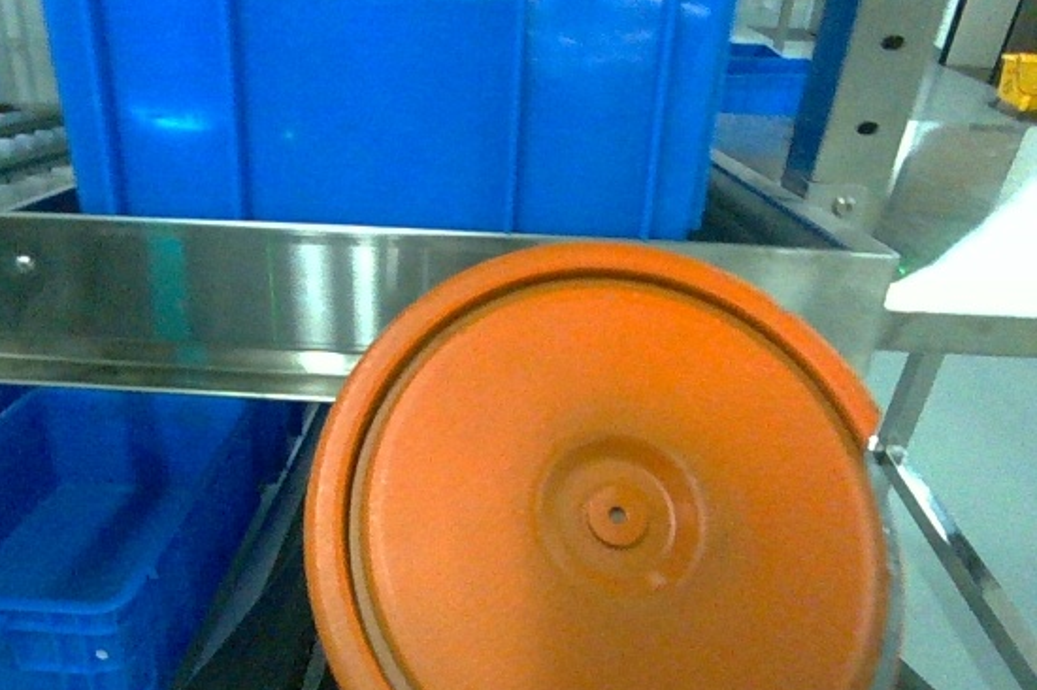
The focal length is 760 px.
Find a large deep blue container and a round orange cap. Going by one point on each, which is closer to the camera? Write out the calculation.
Large deep blue container: pixel (378, 55), depth ~ 34.6 cm
Round orange cap: pixel (604, 517), depth ~ 6.6 cm
Depths: 6.6 < 34.6
Closer to the camera: round orange cap
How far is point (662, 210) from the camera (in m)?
0.367
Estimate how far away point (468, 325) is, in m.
0.066
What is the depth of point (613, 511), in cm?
6.6
